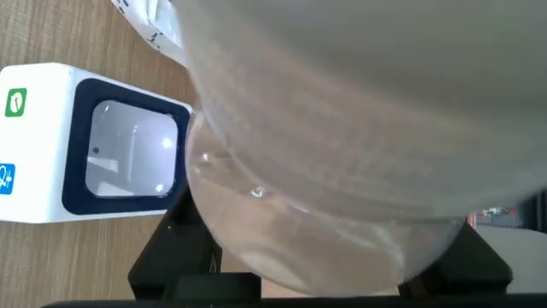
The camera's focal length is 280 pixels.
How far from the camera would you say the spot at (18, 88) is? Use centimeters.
approx. 16.7 cm
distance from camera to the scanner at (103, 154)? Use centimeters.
approx. 19.0 cm
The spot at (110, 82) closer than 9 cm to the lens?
no
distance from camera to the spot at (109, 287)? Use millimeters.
approx. 252 mm
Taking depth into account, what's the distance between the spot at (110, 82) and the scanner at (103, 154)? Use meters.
approx. 0.049 m
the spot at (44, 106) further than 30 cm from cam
no
